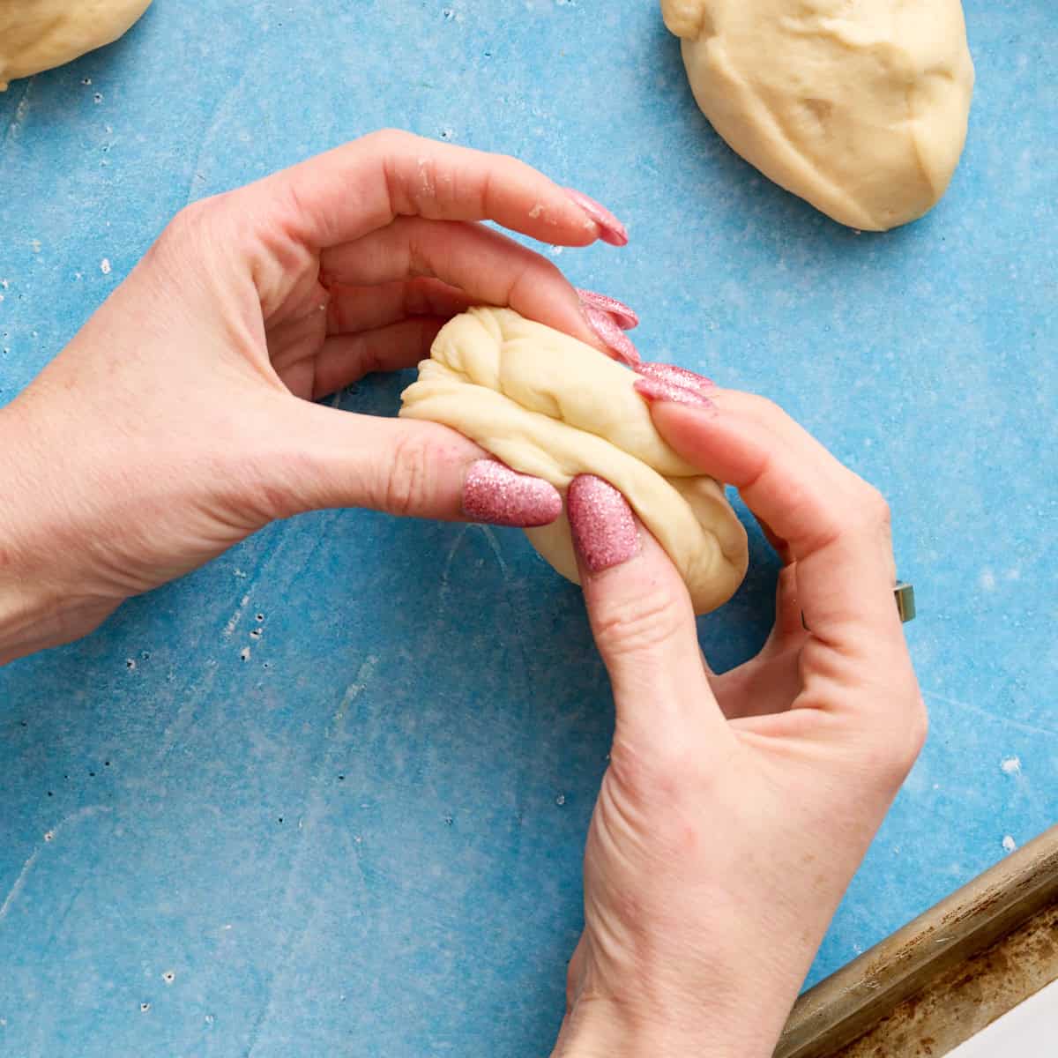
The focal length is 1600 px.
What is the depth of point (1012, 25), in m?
0.340
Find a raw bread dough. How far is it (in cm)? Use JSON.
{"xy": [575, 437], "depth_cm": 27.6}
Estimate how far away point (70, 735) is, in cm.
31.6
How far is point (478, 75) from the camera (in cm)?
33.4
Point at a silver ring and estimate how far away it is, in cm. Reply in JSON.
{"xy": [901, 603], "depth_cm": 30.3}
